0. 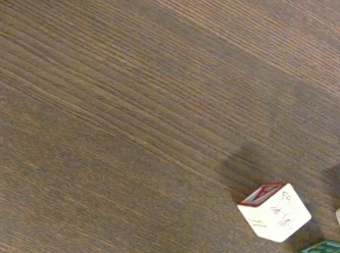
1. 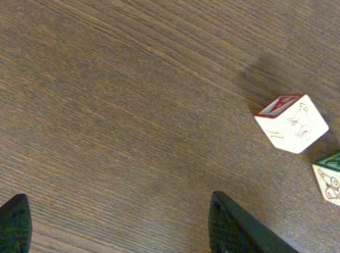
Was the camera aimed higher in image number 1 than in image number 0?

no

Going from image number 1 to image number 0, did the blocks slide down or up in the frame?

down

